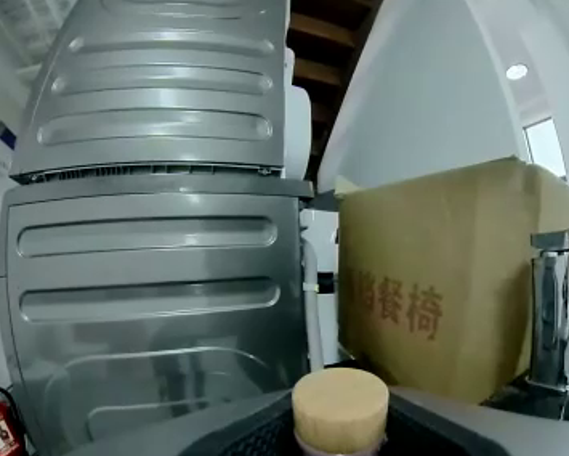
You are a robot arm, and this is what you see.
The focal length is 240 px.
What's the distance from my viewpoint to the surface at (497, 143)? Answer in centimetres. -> 69.6 cm
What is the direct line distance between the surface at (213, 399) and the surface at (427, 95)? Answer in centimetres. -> 144.5 cm
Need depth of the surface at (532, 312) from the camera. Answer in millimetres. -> 181 mm
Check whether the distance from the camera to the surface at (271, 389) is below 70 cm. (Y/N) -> Y
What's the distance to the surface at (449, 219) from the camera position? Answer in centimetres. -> 32.1 cm
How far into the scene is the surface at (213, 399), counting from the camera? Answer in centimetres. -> 32.0 cm
